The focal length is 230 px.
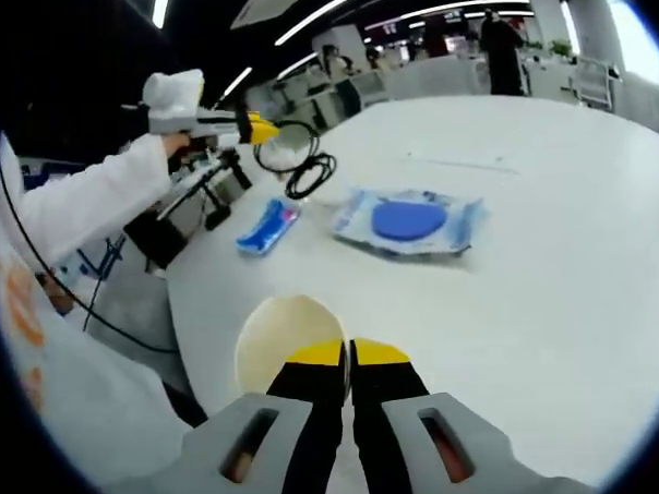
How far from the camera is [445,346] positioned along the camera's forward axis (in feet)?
0.574

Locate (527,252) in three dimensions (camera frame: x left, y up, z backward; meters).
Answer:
(-0.220, -0.009, -0.188)

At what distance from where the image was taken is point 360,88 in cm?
236.7

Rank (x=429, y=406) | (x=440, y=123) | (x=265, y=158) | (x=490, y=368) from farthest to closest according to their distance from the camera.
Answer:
(x=440, y=123) → (x=265, y=158) → (x=490, y=368) → (x=429, y=406)

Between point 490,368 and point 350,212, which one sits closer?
point 490,368

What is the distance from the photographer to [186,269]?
1.736 ft

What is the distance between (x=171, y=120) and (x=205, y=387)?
0.340 m

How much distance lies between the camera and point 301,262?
1.146 feet

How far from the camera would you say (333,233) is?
0.366 meters

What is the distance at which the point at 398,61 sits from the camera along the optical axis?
2.535m

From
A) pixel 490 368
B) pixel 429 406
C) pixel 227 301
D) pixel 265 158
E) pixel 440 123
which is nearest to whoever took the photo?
pixel 429 406

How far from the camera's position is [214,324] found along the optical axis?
329 millimetres

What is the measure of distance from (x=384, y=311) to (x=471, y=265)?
0.109 m

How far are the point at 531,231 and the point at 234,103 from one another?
5.590m

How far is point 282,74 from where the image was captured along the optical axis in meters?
3.854

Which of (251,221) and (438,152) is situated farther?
(251,221)

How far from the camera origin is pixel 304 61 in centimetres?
368.4

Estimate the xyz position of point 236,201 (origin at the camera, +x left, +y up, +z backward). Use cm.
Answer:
(31.4, 15.0, -72.0)

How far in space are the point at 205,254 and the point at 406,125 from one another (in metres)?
0.672

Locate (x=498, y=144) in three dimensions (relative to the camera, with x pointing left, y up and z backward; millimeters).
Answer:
(-345, 208, -346)

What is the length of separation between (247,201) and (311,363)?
0.664 m

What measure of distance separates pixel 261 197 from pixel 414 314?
1.799 feet

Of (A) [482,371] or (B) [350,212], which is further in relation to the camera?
(B) [350,212]
